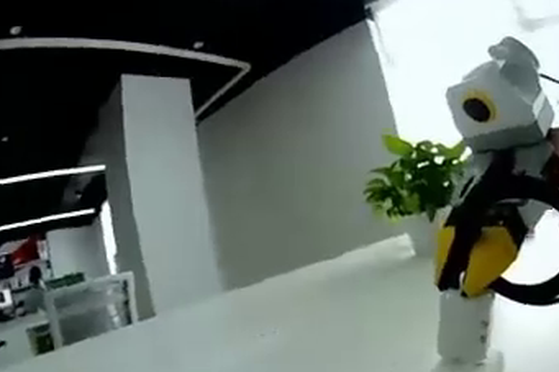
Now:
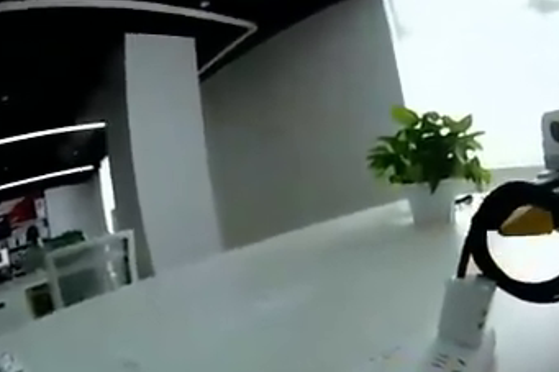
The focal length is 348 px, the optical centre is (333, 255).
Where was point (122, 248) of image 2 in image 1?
[123, 290]
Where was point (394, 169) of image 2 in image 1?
[391, 202]
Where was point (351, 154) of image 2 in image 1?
[348, 191]
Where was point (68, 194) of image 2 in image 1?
[70, 237]
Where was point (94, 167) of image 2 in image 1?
[95, 211]
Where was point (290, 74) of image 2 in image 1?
[285, 113]
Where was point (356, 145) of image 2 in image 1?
[352, 181]
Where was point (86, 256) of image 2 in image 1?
[87, 298]
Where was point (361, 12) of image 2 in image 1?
[351, 46]
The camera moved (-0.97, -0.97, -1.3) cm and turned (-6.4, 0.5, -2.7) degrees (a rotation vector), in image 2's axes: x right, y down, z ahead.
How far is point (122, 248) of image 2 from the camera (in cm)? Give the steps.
In image 1: (123, 290)
Lens distortion: too large to triangulate
Depth by eye ≈ 136.1 cm
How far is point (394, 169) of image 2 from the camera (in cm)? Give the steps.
In image 1: (391, 202)
Lens distortion: small
Corrected for the turn = (391, 202) rotated by (6.4, -0.5, 2.7) degrees = (393, 164)
Parallax in y = 164 − 169 = -5 px, too small to triangulate
Depth by eye ≈ 104.8 cm
